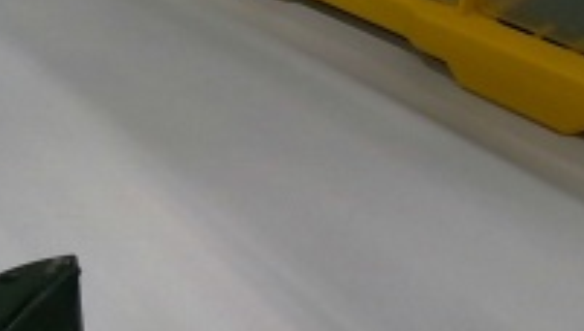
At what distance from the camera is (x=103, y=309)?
0.179 m

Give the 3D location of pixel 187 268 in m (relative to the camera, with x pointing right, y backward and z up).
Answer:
(-0.032, -0.191, -0.032)

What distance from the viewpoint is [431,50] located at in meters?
0.268

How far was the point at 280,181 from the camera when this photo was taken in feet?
0.727

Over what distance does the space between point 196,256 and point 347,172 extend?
0.063 meters

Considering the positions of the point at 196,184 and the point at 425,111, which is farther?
the point at 425,111

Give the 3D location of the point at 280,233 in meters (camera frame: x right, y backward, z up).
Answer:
(-0.004, -0.201, -0.022)

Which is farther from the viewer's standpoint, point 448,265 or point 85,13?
point 85,13

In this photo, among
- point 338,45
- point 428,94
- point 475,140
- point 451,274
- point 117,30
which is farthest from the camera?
point 117,30

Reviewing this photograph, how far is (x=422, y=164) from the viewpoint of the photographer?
0.744 ft

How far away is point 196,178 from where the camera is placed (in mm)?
224

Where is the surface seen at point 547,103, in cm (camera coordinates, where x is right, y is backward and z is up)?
(9.4, -23.5, 2.2)

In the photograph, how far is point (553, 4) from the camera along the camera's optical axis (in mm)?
237

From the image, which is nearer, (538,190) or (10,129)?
(538,190)

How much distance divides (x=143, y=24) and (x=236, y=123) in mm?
103

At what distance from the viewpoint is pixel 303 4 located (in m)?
0.330

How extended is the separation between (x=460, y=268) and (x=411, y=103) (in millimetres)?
90

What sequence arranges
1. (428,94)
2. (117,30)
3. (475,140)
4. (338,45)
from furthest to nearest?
(117,30) > (338,45) > (428,94) > (475,140)

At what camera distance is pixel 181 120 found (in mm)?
254

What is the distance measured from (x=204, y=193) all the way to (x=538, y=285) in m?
0.111

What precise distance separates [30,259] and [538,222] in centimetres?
16.2

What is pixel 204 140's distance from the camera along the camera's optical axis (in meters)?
0.242

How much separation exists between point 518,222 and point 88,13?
0.243 m
